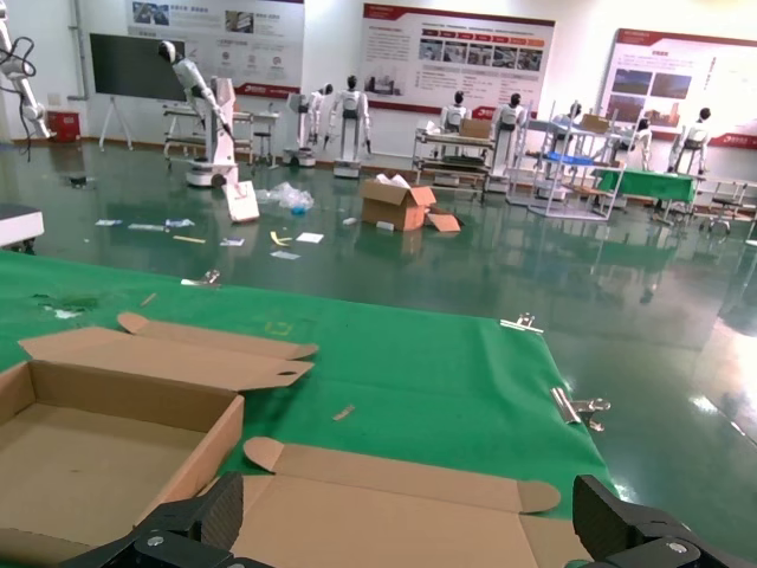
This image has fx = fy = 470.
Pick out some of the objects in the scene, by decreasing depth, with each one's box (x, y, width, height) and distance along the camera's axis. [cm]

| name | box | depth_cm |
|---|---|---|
| red box | [47, 111, 33, 31] | 673.0 |
| black display board | [90, 33, 95, 68] | 643.4 |
| white humanoid robot | [283, 84, 51, 84] | 631.5 |
| red and white poster | [124, 0, 180, 98] | 624.3 |
| white humanoid robot | [324, 76, 47, 103] | 615.3 |
| white humanoid robot | [434, 91, 37, 96] | 601.0 |
| red and white poster | [361, 4, 194, 114] | 600.4 |
| white humanoid robot | [491, 93, 35, 87] | 582.8 |
| white humanoid robot | [667, 108, 44, 67] | 576.2 |
| white humanoid robot | [537, 102, 45, 99] | 574.4 |
| green covered table | [599, 169, 96, 33] | 570.3 |
| red and white poster | [601, 30, 156, 119] | 567.4 |
| clear plastic bag | [255, 182, 60, 29] | 517.6 |
| white humanoid robot | [158, 41, 81, 146] | 512.3 |
| open brown cardboard box | [360, 180, 75, 51] | 461.9 |
| white humanoid robot | [0, 0, 52, 252] | 271.4 |
| green covered table | [0, 253, 610, 264] | 62.6 |
| open brown cardboard box | [0, 314, 317, 250] | 48.1 |
| open brown cardboard box | [232, 438, 357, 130] | 40.9 |

